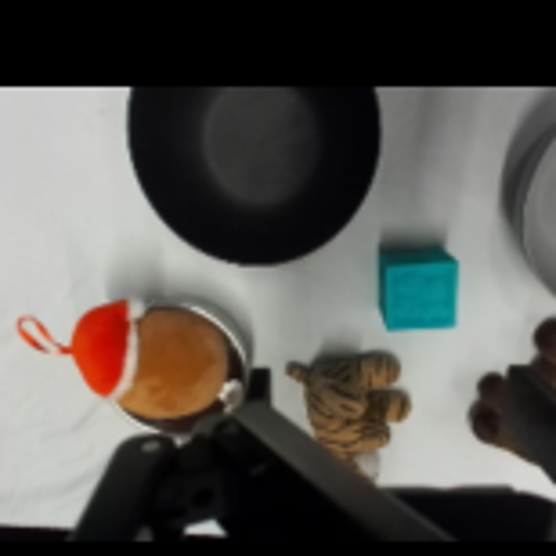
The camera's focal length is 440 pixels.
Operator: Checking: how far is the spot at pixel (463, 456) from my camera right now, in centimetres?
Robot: Depth: 43.6 centimetres.
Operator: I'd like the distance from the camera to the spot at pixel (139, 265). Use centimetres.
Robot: Looks like 41.2 centimetres.
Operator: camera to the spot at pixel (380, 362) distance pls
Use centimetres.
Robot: The camera is 39.9 centimetres from the spot at pixel (380, 362).
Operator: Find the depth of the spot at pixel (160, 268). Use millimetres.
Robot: About 411 millimetres from the camera.
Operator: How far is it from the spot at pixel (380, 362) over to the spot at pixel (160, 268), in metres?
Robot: My estimate is 0.222 metres.
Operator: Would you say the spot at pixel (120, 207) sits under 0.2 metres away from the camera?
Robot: No
